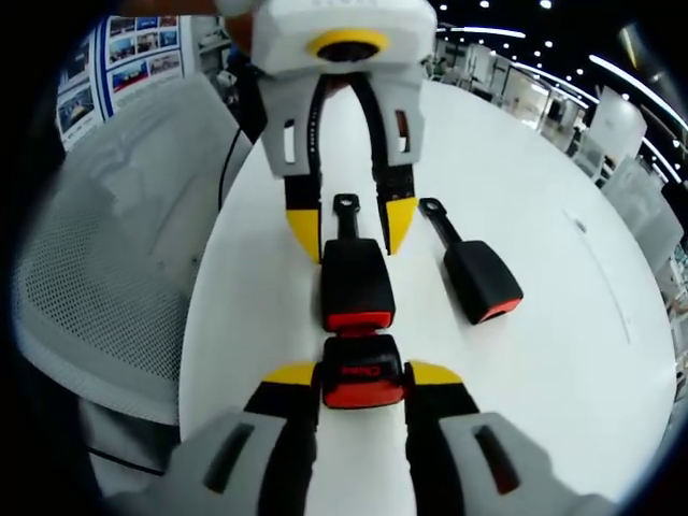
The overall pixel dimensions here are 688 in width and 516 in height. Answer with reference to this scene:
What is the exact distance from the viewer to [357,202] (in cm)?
24.3

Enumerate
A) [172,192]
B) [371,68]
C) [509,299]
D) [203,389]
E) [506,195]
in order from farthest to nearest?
[506,195] → [172,192] → [509,299] → [203,389] → [371,68]

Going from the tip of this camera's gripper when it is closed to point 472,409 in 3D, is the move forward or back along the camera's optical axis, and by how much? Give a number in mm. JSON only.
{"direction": "back", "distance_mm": 65}

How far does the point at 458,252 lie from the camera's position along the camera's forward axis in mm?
183

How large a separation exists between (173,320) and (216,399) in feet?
0.299

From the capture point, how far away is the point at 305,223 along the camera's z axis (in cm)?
14.5

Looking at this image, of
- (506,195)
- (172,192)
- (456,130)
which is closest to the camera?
(172,192)

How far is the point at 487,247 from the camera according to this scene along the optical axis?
0.185 meters

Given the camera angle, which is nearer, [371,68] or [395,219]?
[371,68]

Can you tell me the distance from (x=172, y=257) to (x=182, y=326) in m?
0.073

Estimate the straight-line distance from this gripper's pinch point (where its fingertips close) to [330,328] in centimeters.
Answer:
3.4

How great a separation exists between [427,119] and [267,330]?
56.9 centimetres

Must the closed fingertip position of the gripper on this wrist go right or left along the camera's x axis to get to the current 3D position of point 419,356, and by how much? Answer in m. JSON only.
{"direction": "right", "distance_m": 0.046}

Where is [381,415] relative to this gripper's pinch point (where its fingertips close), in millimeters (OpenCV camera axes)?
(16, 40, 2)

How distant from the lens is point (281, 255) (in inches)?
7.98

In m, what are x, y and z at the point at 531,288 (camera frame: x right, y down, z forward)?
(0.194, 0.027, 0.188)

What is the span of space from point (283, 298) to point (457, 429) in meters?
0.156

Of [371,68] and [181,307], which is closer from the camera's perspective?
[371,68]

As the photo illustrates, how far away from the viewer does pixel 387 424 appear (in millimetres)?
124

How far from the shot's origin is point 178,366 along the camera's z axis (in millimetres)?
146

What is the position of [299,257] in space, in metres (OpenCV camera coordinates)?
(-0.047, -0.005, 0.202)

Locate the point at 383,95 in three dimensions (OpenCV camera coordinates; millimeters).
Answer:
(18, -97, 104)

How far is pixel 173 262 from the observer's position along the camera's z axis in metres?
0.185

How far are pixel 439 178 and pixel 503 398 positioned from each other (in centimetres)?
27.9

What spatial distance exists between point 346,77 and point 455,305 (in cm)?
19.2

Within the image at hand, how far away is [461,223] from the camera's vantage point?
23.8 centimetres

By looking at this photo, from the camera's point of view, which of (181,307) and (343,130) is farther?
(343,130)
